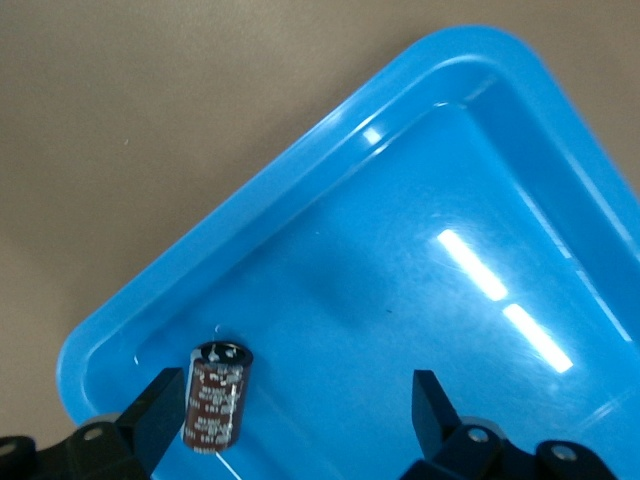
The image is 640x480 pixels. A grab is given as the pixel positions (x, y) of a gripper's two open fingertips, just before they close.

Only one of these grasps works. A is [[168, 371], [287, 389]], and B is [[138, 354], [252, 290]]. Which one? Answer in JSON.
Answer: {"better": "A", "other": "slips"}

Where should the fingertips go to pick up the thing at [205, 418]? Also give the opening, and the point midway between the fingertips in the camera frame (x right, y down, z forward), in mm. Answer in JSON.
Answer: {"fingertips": [[186, 380], [273, 391]], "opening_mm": 47, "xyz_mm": [-49, 74, 203]}

